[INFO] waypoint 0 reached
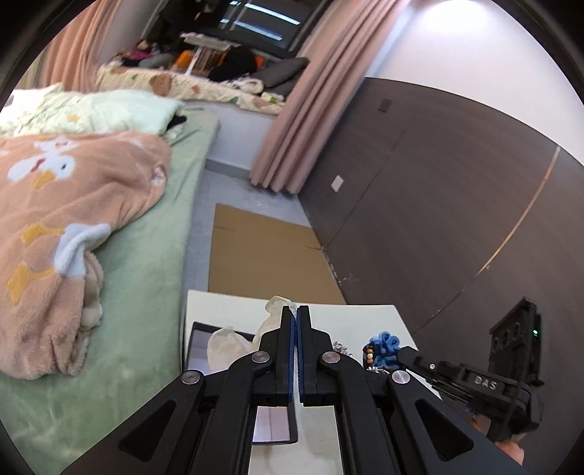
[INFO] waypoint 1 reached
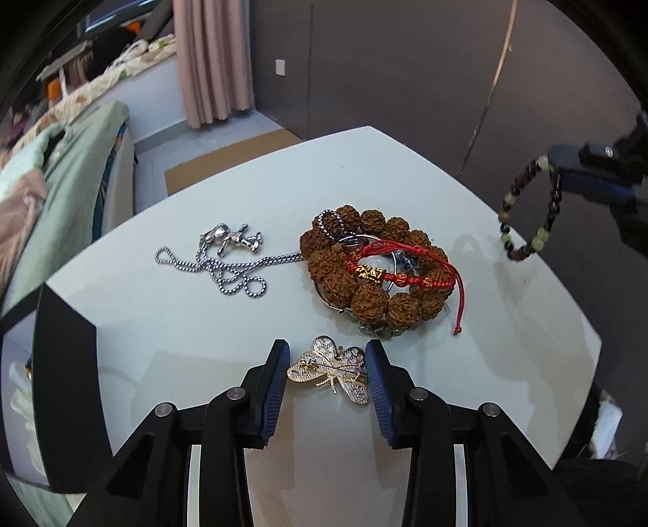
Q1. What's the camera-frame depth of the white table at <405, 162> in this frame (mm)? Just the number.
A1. 224

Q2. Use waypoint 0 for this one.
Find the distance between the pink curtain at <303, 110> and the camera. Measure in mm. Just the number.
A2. 1260

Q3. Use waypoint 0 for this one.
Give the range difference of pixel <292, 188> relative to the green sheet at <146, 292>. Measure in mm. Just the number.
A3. 1458

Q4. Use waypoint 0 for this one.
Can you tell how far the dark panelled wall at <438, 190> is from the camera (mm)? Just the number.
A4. 749

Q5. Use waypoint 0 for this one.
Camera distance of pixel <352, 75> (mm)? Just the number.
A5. 1140

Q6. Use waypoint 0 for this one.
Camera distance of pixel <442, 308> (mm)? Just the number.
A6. 661

